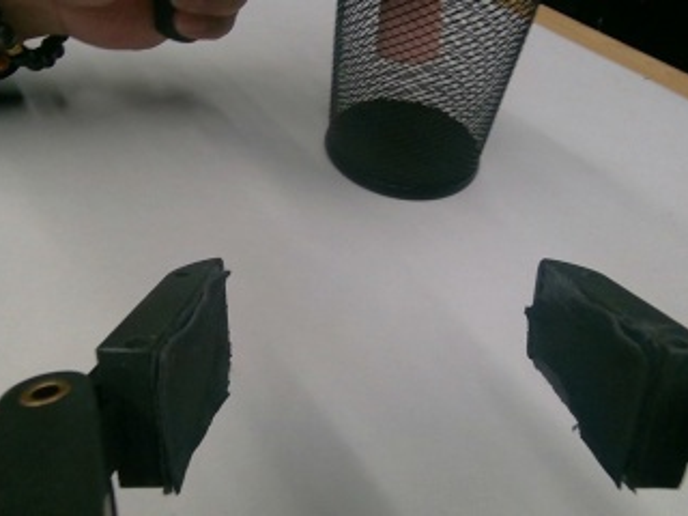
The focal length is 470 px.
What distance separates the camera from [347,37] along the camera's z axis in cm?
19.1

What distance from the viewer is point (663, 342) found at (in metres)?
0.068

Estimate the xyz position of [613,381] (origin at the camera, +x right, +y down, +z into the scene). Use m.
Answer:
(0.043, 0.020, 0.075)

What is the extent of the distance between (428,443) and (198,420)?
0.303 feet

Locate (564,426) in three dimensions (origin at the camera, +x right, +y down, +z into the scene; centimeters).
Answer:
(7.4, 5.7, 15.7)

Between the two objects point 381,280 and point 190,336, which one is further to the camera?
point 381,280

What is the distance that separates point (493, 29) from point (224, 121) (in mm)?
147

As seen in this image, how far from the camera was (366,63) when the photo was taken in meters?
0.188

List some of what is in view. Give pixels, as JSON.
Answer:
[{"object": "mesh cup", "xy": [416, 87]}]

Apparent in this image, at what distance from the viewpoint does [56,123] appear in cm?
23.9

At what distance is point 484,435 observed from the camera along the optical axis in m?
0.152

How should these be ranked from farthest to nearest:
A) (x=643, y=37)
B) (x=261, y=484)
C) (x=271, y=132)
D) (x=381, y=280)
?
(x=643, y=37) → (x=271, y=132) → (x=381, y=280) → (x=261, y=484)

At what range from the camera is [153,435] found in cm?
6.6

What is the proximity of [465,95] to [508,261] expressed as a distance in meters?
0.073

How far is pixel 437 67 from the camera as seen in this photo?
7.08 inches

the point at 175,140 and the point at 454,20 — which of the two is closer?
the point at 454,20

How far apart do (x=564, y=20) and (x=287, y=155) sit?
0.373 metres

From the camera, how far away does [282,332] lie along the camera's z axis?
0.170 meters
